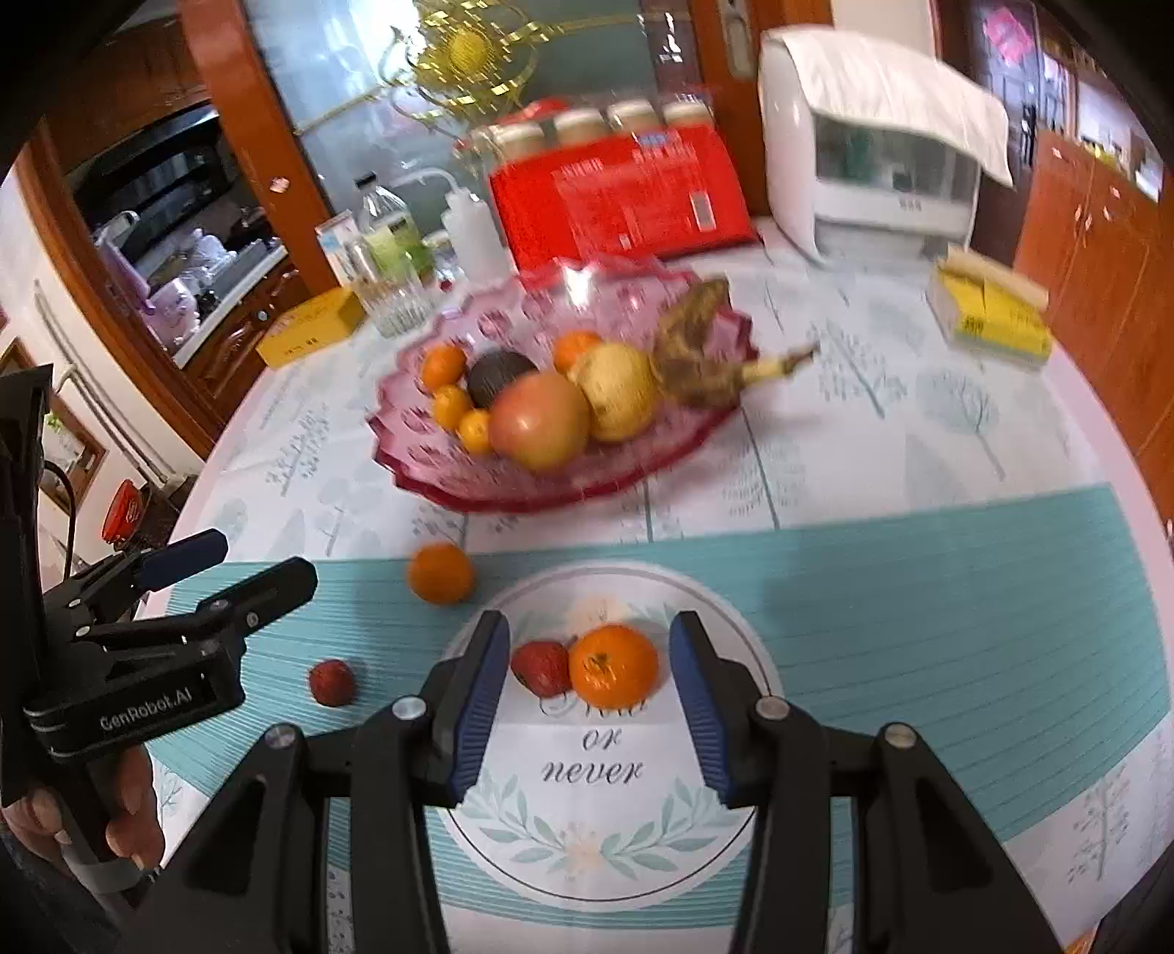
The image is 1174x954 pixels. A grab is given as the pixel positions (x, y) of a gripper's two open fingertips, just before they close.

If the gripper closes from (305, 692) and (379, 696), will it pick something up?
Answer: Yes

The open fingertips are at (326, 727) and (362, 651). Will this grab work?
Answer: Yes

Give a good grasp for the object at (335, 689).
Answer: [[329, 723], [351, 650]]

